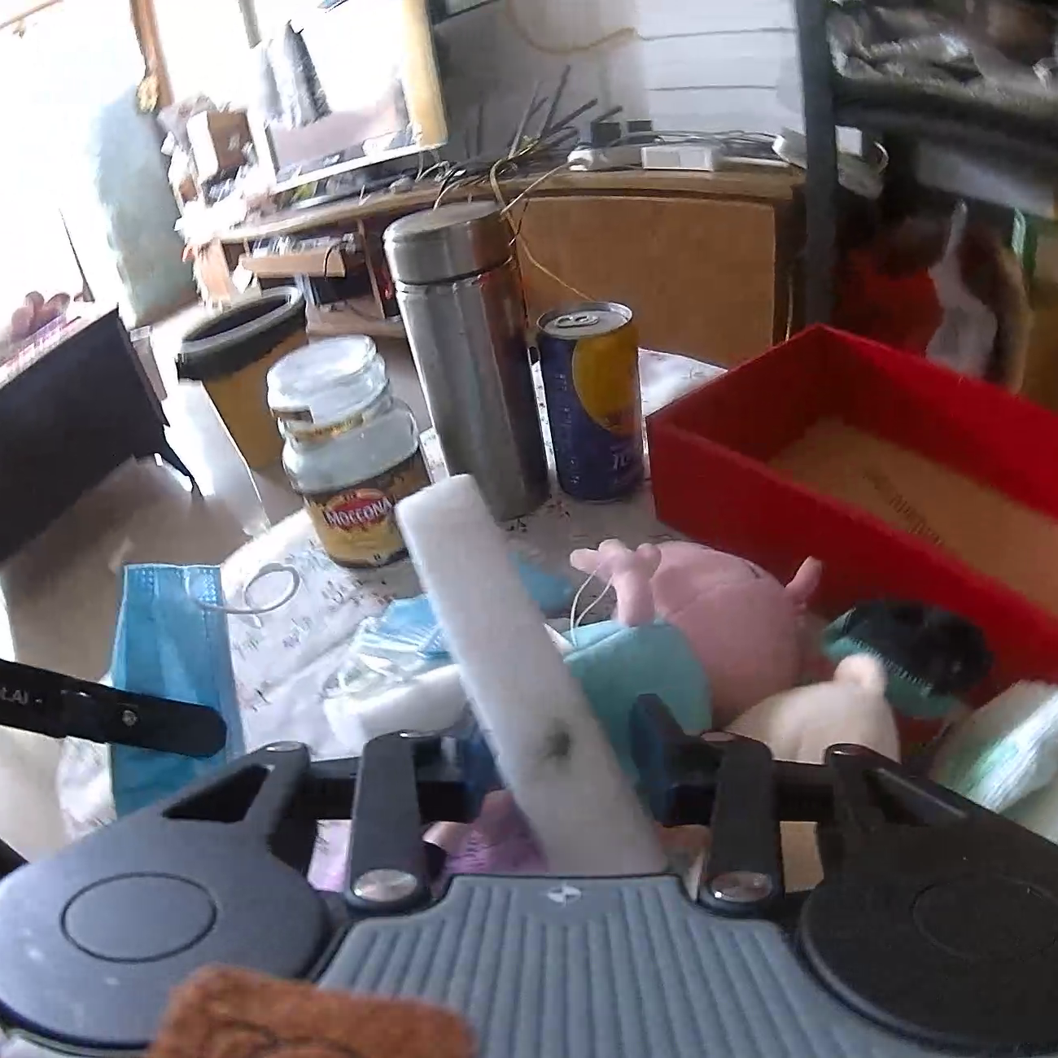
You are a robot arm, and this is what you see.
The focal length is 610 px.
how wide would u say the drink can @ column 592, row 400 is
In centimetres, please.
About 5.2 centimetres.
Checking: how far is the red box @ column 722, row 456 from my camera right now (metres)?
About 0.277 metres.
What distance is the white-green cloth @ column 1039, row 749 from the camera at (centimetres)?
About 13.7 centimetres.
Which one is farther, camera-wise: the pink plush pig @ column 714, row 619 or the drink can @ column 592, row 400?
The drink can.
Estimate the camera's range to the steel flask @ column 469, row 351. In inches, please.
About 11.6 inches.
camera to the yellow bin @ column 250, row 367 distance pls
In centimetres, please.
About 86.8 centimetres.
